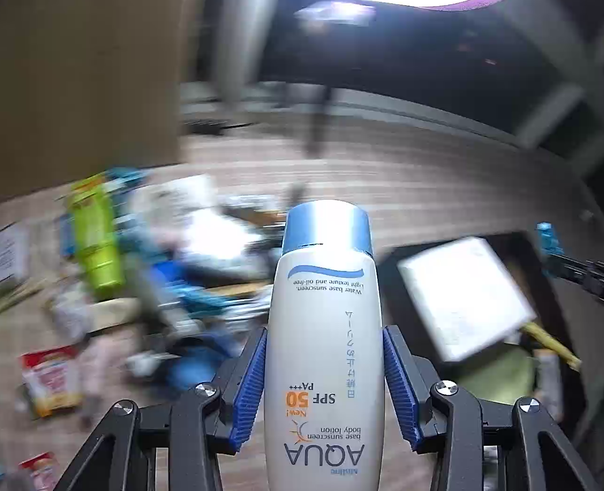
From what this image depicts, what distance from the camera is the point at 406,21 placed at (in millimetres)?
359

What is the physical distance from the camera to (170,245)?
0.826 feet

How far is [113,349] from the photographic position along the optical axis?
208 millimetres

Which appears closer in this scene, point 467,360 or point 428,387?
point 428,387

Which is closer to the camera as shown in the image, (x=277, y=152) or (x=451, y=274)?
(x=451, y=274)

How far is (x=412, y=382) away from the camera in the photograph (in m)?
0.075

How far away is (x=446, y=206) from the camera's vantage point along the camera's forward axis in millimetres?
420

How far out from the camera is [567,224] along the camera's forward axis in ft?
1.938

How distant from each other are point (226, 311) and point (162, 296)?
0.058m

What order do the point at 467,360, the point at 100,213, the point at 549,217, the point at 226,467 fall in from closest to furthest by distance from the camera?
the point at 226,467
the point at 467,360
the point at 100,213
the point at 549,217

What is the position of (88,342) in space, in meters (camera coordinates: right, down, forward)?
(-0.200, 0.086, 0.202)

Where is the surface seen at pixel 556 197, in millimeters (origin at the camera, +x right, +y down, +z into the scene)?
(810, -170, 653)

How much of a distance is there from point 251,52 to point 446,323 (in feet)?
1.345

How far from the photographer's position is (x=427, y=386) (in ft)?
0.239

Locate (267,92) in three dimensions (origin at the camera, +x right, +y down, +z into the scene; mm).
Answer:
(-60, -247, 420)

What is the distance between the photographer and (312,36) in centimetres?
28.6

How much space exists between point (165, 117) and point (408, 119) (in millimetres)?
460

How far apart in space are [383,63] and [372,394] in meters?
0.531

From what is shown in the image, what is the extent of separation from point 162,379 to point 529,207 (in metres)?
0.765

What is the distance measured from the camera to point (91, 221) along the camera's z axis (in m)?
0.241

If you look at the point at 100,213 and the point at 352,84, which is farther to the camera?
the point at 352,84

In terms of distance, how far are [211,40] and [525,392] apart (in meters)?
0.601

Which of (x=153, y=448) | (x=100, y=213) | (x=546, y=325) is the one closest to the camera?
(x=153, y=448)
